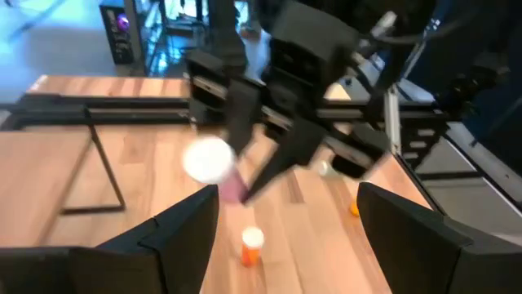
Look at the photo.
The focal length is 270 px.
Operator: Distance from the jaw tips to the white cap at (209,156) along the approach axis?
Robot: Still 33 millimeters.
Operator: Is the white cap at (209,156) leftward or rightward of the gripper?
Robot: The answer is left.
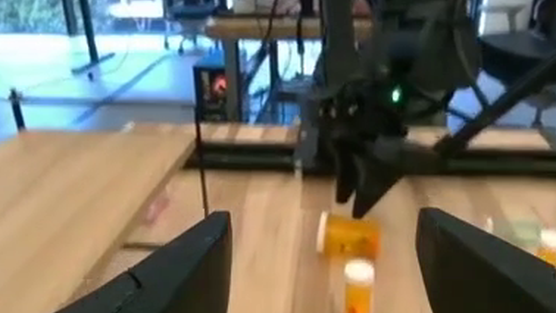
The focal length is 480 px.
Operator: Distance from the jaw tips to the round white cap at (358,269) along the approach axis?
Robot: Still 268 millimeters.
Operator: Is the round white cap at (358,269) leftward or rightward of the gripper?
Robot: The answer is right.
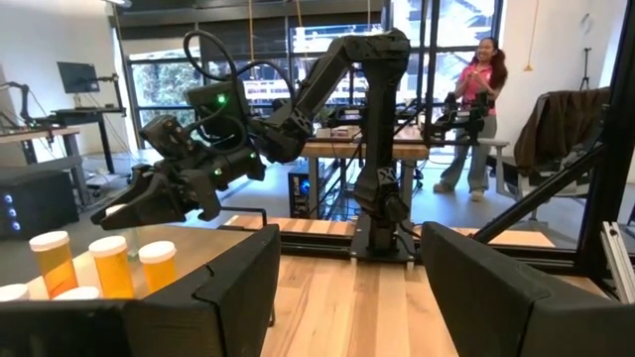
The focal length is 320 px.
Operator: Distance from the jaw tips to the white cap at (157,252) along the approach axis?
Robot: Still 130 millimeters.
Operator: Is the white cap at (157,252) leftward or rightward of the gripper?
Robot: The answer is left.
